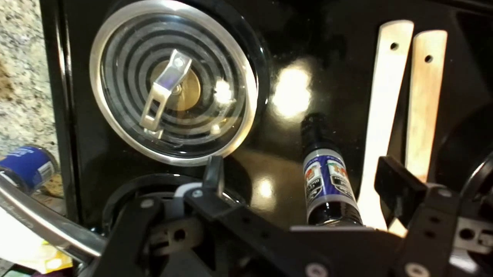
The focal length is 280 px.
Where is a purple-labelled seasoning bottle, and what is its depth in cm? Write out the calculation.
Location: (327, 177)
Opposite edges: (304, 179), (345, 167)
Size in the image = √((345 − 304)² + (179 − 167)²) = 43 px
Physical size ≈ 4.3 cm
Depth = focal length × physical size / size in the image = 280 × 4.3 / 43 = 28.0 cm
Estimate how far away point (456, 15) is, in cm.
23.9
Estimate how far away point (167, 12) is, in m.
0.250
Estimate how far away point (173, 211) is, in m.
0.113
